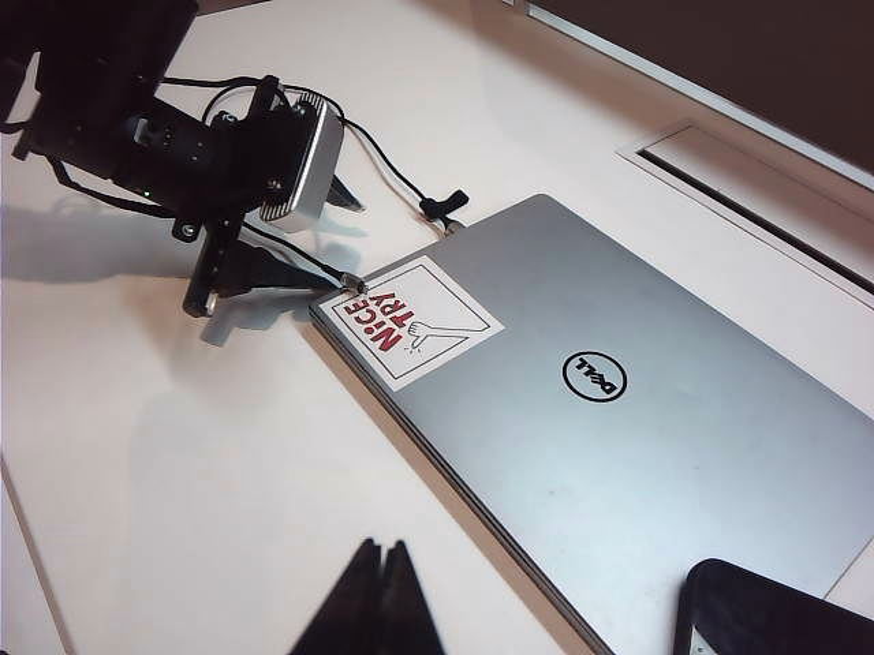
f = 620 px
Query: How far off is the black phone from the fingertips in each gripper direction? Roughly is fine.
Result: right 16 centimeters, down 18 centimeters, forward 12 centimeters
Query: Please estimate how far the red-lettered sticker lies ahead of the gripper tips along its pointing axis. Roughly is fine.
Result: 30 centimeters
